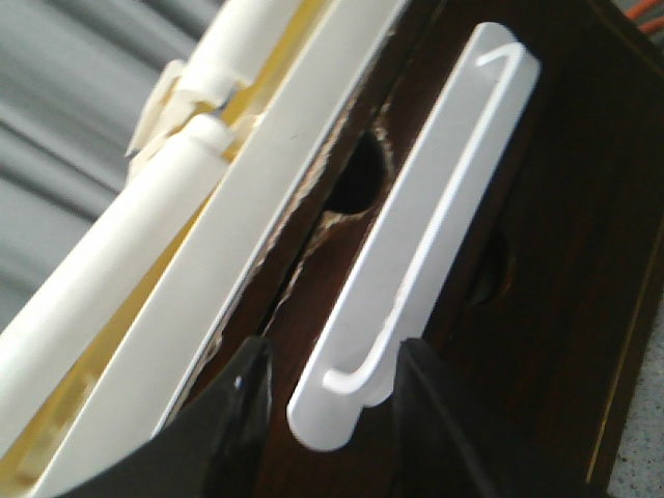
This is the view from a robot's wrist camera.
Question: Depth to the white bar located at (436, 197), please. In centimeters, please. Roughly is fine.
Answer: It's about 21 centimeters away.

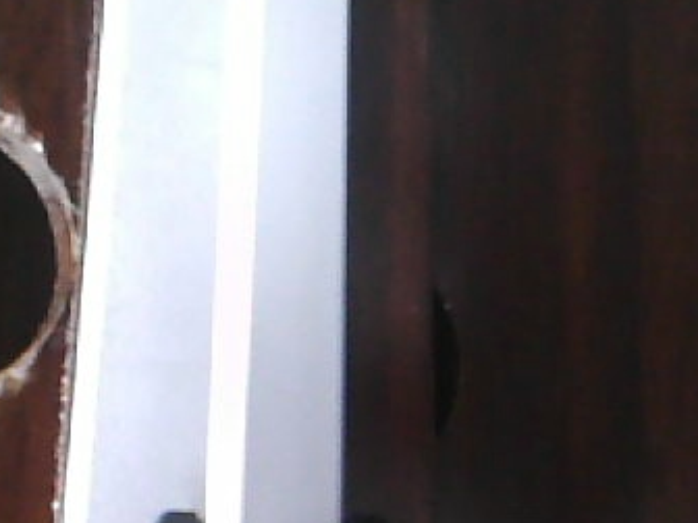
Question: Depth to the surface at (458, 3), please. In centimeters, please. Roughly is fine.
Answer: It's about 21 centimeters away.

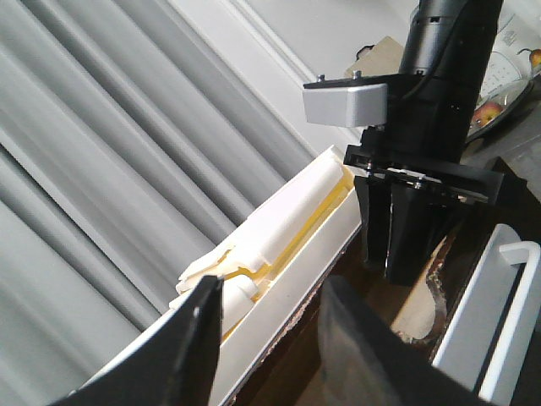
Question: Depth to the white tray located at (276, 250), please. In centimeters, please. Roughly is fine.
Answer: It's about 35 centimeters away.

